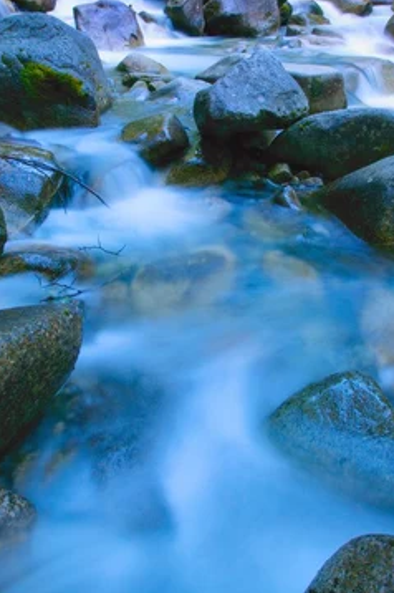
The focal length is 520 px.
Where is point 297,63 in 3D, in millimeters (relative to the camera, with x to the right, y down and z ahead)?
(1802, -4186, 9037)

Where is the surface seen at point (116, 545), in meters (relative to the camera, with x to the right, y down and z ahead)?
(-0.32, 1.01, 2.25)

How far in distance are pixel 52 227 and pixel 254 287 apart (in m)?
1.72

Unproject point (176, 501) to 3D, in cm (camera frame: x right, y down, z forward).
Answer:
(-9, 92, 246)

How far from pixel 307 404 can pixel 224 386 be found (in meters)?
0.69

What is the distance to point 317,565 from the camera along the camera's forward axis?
216cm

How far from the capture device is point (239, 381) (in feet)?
10.4

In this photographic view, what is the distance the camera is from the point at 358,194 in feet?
14.3

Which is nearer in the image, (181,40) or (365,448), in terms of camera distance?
(365,448)

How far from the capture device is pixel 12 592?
198 centimetres

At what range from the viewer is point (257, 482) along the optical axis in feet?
8.26

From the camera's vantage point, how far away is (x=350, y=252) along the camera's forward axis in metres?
4.27

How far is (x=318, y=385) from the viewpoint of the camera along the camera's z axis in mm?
2622

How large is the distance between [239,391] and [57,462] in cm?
109

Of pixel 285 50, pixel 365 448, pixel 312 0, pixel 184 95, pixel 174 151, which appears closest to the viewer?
pixel 365 448

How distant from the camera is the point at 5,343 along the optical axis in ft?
7.34

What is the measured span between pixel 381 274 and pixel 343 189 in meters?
0.95

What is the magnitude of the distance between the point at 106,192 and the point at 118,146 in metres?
0.70

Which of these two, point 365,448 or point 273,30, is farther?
point 273,30

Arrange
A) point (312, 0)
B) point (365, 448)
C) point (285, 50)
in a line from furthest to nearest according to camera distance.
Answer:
point (312, 0) → point (285, 50) → point (365, 448)

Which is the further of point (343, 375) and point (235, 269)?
point (235, 269)

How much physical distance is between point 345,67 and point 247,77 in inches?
152

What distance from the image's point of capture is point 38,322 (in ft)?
8.11
